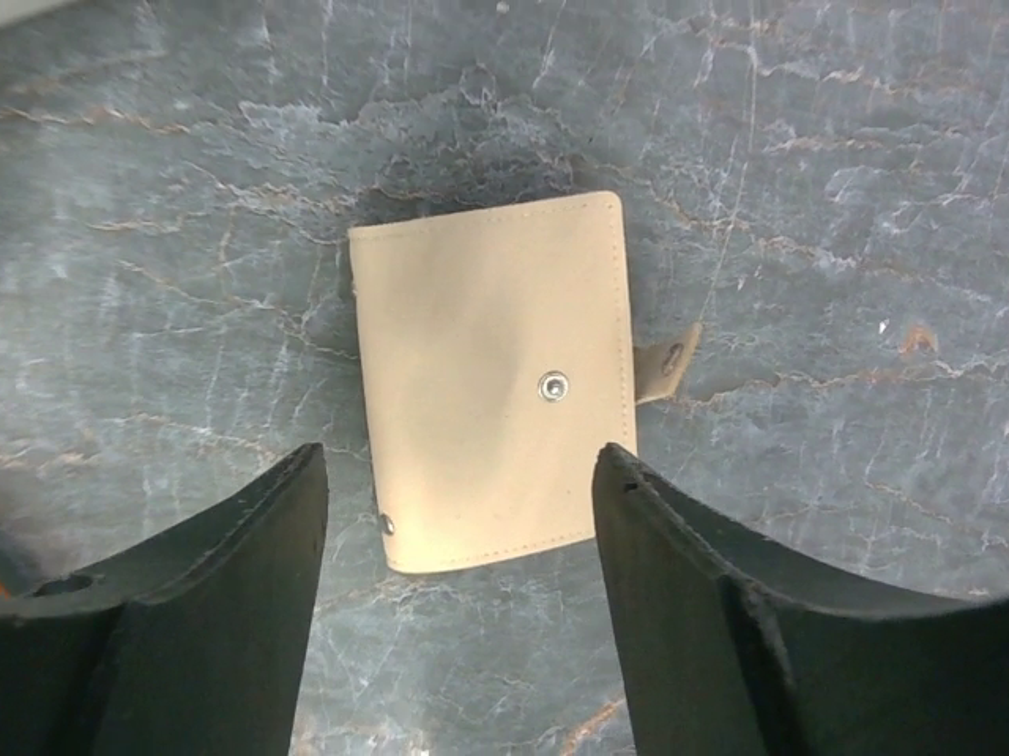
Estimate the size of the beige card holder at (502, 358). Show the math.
Real span ≈ 10.4 cm
Opposite edges: (503, 208), (553, 547)
Span in the image = √((553 - 503)² + (547 - 208)²) = 343 px
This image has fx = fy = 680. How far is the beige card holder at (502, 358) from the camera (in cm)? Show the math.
Depth = focal length · real span / span in the image = 680 · 10.4 / 343 = 20.6 cm
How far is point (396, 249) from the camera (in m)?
0.18
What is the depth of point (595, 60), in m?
0.20
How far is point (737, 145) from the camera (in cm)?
22.4
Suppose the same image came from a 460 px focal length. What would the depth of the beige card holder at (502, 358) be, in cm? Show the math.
Depth = focal length · real span / span in the image = 460 · 10.4 / 343 = 13.9 cm
